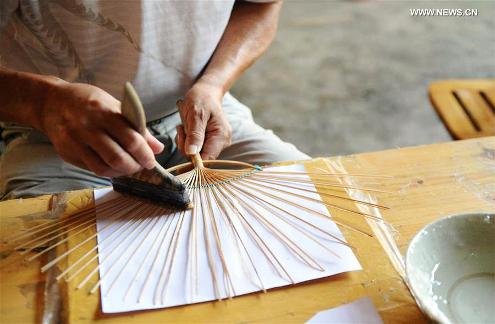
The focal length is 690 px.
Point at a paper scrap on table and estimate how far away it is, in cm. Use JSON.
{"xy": [195, 259], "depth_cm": 90.8}
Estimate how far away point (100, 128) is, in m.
0.898
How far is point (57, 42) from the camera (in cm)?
116.2
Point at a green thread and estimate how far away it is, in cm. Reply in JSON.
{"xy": [226, 181], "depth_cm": 105.1}
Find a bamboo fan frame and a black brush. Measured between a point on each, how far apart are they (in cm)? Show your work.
Bamboo fan frame: pixel (201, 193), depth ≈ 102.5 cm
Black brush: pixel (151, 177), depth ≈ 96.7 cm
Gap in the image plane ≈ 7.0 cm
Depth gap = 102.5 - 96.7 = 5.8 cm
Distance = √(gap in the image plane² + depth gap²) = √(7.0² + 5.8²) = 9.1 cm
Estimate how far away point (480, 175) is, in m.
1.056
